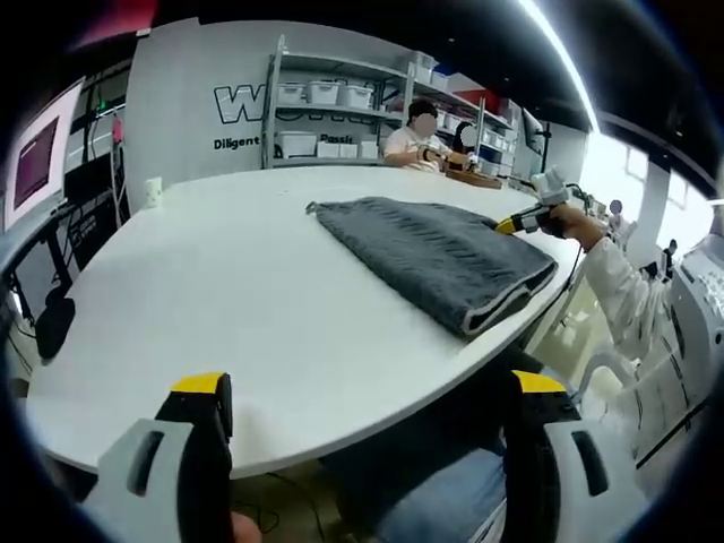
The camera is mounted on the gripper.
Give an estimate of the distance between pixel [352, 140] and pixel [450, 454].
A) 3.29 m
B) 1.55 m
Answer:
A
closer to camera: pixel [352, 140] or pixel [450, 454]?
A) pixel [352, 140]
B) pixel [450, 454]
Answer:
B
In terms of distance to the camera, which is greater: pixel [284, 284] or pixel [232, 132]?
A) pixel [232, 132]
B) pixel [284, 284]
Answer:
A
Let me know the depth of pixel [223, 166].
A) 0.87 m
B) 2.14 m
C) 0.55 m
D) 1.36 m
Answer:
B
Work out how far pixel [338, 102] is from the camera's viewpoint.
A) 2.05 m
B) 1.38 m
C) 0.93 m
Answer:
A
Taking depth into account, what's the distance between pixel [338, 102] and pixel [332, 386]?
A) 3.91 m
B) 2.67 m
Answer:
B
